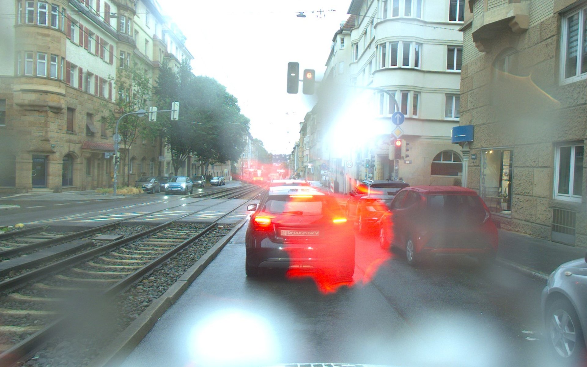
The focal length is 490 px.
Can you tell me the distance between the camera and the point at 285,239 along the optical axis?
7587 millimetres

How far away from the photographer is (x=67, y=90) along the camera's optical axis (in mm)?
36380

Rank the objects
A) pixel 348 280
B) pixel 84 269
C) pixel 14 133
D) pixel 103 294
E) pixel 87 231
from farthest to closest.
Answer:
pixel 14 133, pixel 87 231, pixel 84 269, pixel 348 280, pixel 103 294

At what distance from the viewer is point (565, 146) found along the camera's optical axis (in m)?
12.7

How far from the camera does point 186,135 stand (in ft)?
179

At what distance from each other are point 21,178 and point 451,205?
108 feet

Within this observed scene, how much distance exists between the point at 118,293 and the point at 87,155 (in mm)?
36025

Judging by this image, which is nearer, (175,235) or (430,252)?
(430,252)

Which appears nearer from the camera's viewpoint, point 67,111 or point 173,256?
point 173,256

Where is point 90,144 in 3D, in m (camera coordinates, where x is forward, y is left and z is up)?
(40.05, 16.83, 2.78)

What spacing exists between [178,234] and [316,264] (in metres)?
8.23

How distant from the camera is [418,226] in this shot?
9.09 m

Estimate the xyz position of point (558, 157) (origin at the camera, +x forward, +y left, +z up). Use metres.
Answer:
(12.75, -6.71, 0.56)

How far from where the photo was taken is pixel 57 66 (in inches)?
1344

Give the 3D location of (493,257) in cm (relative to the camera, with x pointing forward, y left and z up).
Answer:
(921, -365, -136)

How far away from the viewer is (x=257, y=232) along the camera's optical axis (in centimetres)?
757

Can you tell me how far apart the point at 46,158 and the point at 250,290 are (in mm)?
32720

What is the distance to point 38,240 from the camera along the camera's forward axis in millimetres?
12203

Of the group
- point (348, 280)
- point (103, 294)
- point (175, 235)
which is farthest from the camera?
point (175, 235)

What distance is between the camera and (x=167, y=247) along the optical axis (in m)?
11.8

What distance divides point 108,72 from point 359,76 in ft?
76.0

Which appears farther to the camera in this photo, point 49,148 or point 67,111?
point 67,111

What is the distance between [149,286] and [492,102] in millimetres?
13519
